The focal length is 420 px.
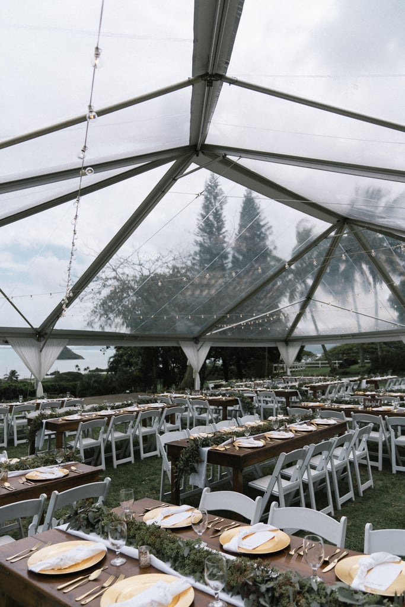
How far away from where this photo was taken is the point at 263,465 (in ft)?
20.6

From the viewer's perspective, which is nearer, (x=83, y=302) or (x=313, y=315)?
(x=83, y=302)

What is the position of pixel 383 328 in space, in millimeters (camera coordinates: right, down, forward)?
(7462, 1012, 17234)

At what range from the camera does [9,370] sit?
45.5 feet

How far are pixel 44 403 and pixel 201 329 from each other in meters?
7.61

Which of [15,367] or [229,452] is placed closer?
[229,452]

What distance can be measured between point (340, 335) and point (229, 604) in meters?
18.5

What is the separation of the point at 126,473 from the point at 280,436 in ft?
9.21

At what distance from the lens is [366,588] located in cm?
164

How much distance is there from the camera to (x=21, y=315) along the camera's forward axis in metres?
11.5

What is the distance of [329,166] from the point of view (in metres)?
6.58

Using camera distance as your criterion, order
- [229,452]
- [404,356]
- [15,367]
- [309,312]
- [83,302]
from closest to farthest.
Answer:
1. [229,452]
2. [83,302]
3. [15,367]
4. [309,312]
5. [404,356]

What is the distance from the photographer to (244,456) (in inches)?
166

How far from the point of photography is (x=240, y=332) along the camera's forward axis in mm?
17781

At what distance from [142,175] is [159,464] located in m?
5.44

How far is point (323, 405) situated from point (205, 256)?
499 cm

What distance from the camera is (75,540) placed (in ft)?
7.49

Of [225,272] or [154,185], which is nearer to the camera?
[154,185]

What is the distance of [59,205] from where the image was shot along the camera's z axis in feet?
27.5

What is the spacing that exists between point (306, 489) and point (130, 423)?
3331 mm

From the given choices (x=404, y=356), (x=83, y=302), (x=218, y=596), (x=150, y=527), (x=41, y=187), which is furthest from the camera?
(x=404, y=356)

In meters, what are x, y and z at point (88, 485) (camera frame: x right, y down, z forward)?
(-0.81, 1.30, 2.99)

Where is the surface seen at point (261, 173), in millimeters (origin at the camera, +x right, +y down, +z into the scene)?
(1259, -2764, 8898)
